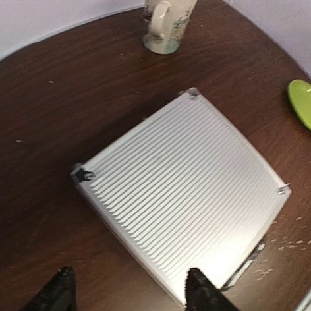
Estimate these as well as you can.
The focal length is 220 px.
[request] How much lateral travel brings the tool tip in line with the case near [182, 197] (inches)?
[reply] Just about 2.2 inches right.
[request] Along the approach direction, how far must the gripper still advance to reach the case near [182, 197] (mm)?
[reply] 137 millimetres forward.
